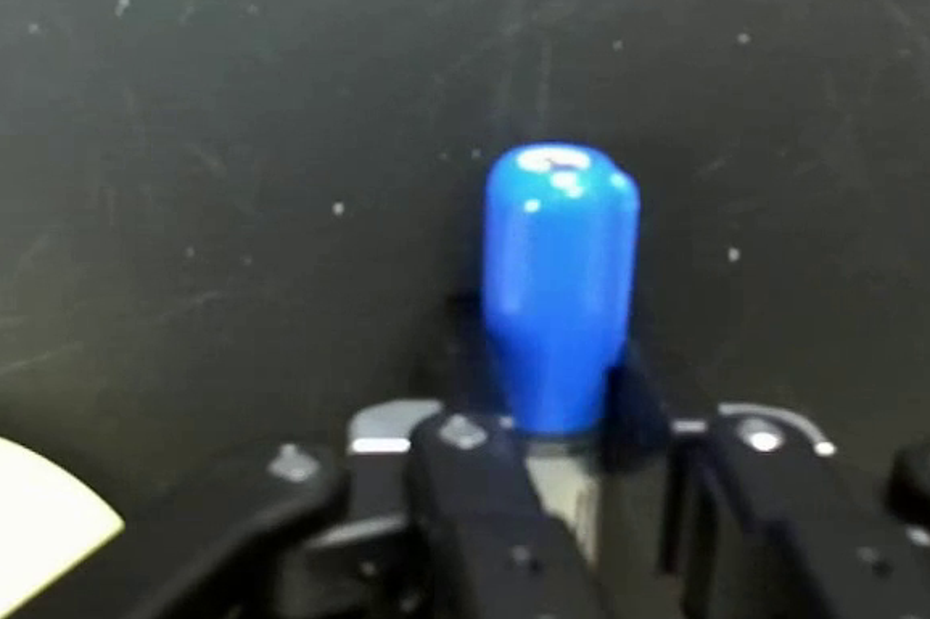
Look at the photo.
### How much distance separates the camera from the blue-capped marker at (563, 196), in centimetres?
14.7

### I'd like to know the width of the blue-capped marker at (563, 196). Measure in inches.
0.7

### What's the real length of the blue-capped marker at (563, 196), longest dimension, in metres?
0.038

